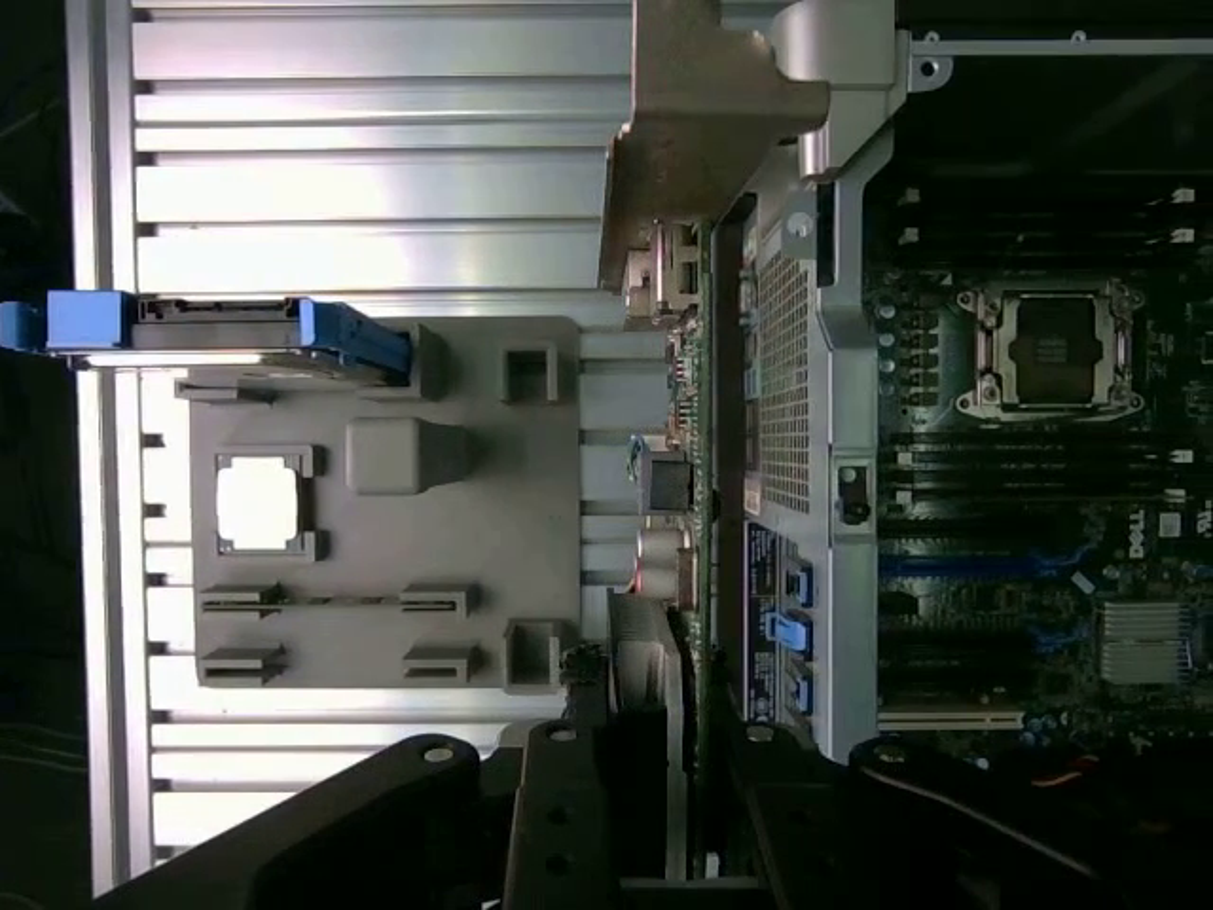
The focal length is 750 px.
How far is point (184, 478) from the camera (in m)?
0.42
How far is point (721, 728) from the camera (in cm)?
11.7
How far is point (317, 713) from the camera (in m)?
0.43
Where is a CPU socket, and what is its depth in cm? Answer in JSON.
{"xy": [1054, 351], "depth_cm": 39.7}
